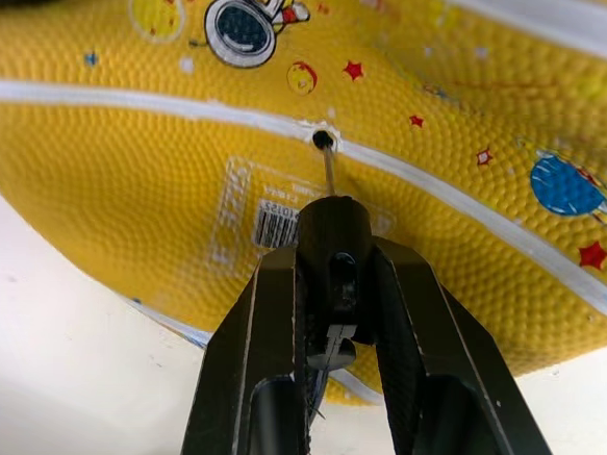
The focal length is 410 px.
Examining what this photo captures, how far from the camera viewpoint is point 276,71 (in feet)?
0.330

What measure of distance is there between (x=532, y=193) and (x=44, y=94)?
11.2 centimetres

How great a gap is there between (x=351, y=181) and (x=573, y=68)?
55 mm

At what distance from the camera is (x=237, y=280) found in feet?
0.368

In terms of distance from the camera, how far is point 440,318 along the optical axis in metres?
0.068

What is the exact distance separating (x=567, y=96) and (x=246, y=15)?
0.226ft

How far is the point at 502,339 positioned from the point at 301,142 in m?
0.067

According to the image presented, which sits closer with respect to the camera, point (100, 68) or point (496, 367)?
point (496, 367)

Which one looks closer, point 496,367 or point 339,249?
point 496,367

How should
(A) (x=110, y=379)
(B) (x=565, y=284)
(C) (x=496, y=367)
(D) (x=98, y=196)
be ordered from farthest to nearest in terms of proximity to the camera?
1. (A) (x=110, y=379)
2. (D) (x=98, y=196)
3. (B) (x=565, y=284)
4. (C) (x=496, y=367)

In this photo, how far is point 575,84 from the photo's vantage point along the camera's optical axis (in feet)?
0.205

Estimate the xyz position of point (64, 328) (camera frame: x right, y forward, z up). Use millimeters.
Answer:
(-103, 171, -43)

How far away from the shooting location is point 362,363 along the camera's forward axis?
10.2 centimetres

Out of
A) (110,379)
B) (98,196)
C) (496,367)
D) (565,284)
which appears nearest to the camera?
(496,367)

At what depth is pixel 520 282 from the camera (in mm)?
88

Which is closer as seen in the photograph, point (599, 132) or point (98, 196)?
point (599, 132)

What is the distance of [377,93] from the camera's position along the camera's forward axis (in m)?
0.096

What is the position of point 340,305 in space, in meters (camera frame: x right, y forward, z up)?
(0.007, 0.081, -0.015)

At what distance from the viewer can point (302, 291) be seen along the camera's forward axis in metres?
0.082

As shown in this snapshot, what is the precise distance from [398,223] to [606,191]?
0.141ft

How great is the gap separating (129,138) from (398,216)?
0.071 metres

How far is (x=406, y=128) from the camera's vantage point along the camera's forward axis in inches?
3.81

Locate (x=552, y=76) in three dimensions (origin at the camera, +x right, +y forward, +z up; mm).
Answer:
(39, 64, 23)
